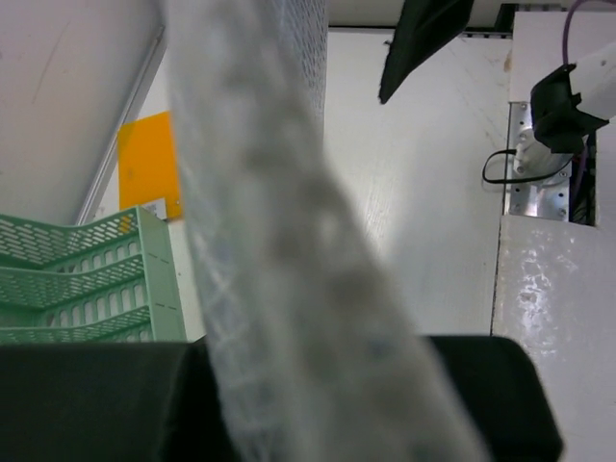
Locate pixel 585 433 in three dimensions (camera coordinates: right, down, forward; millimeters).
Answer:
(339, 243, 458)

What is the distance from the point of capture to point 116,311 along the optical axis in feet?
2.055

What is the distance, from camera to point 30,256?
618 millimetres

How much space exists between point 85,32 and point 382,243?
0.675 metres

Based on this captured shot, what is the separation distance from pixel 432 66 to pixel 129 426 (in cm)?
76.7

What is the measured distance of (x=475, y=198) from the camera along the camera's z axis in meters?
0.589

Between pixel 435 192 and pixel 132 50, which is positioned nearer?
pixel 435 192

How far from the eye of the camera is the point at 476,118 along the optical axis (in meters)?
0.634

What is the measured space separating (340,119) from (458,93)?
21.1 cm

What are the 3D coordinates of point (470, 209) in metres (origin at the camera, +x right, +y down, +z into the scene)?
(0.249, -0.042, 0.585)

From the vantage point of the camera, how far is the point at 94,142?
0.750 m

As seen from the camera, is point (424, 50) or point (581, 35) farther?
point (581, 35)

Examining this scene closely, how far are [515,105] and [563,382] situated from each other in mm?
433

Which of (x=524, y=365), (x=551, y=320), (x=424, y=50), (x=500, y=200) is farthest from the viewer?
(x=500, y=200)

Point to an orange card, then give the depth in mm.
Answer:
[149,164], 715 mm

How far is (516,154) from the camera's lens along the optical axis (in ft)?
1.909

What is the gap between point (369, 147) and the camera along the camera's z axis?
64.9 cm

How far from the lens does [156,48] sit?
0.830 metres
